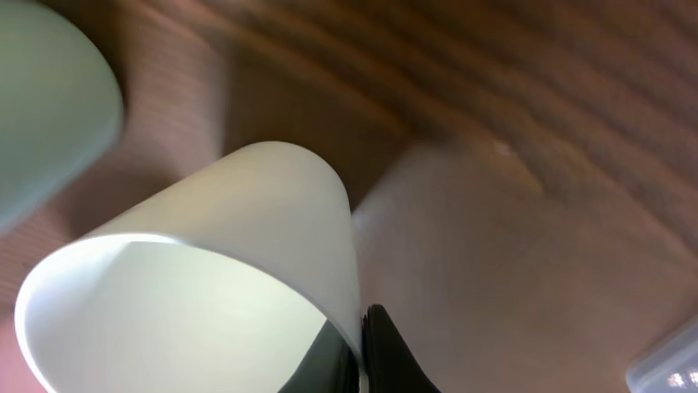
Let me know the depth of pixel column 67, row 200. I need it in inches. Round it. 7 in.
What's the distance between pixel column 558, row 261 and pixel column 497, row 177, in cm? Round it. 5 cm.
